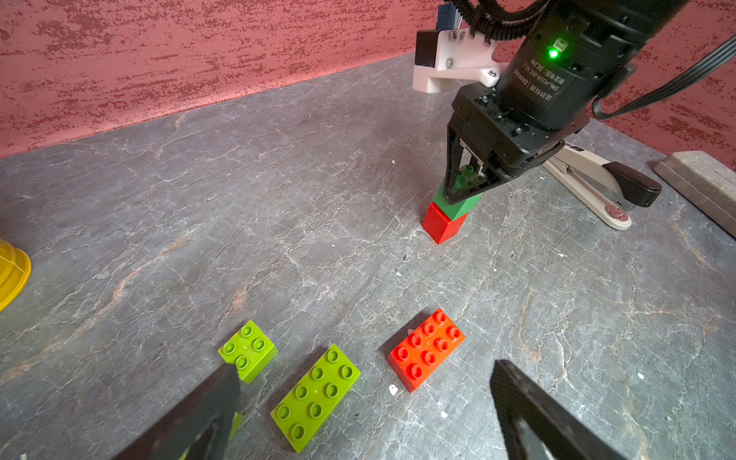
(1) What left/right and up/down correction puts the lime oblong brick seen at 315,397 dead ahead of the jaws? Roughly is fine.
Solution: left 4 cm, down 11 cm
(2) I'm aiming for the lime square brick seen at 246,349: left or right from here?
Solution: left
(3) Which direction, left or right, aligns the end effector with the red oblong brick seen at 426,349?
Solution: right
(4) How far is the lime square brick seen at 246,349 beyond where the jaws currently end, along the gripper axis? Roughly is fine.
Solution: roughly 8 cm
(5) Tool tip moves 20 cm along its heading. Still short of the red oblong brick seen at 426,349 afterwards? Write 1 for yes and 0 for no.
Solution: 0
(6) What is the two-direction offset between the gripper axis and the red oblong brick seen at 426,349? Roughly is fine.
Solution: right 5 cm, down 10 cm
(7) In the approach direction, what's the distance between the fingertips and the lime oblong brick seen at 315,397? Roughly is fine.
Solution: roughly 6 cm
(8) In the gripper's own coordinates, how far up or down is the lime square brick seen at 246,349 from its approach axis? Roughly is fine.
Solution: down 9 cm
